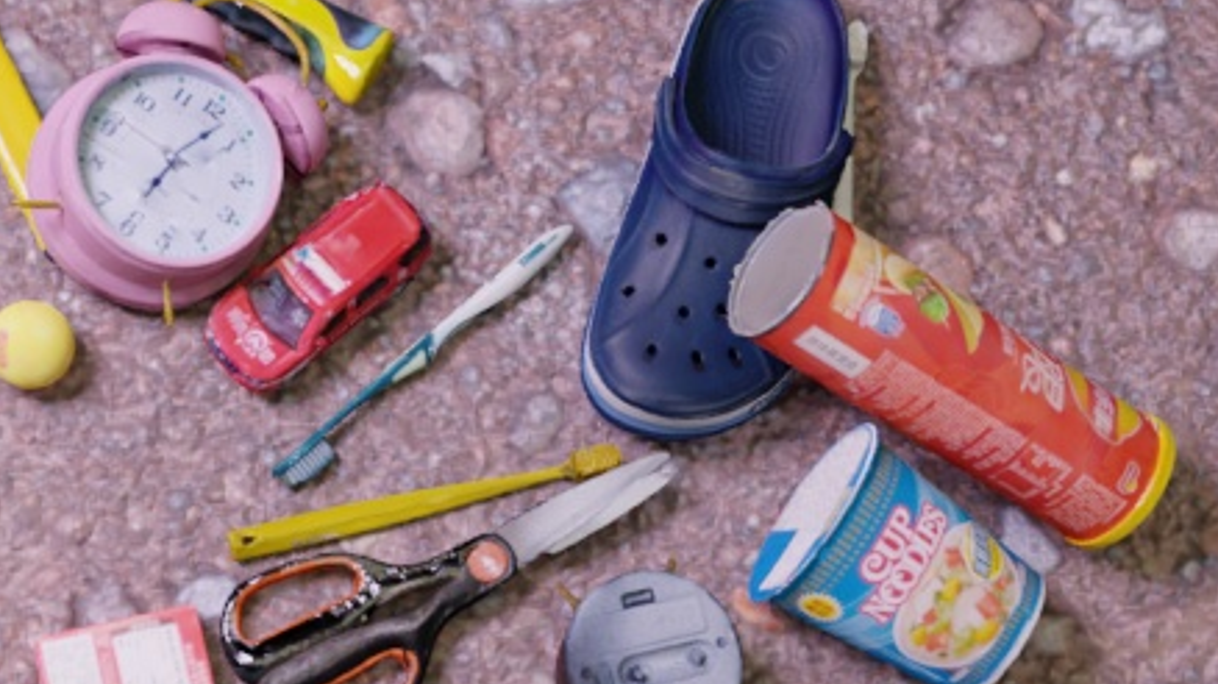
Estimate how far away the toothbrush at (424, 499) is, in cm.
119.0
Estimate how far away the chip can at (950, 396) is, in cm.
116.6
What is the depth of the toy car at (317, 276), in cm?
119.4
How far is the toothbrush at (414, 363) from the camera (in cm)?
120.7
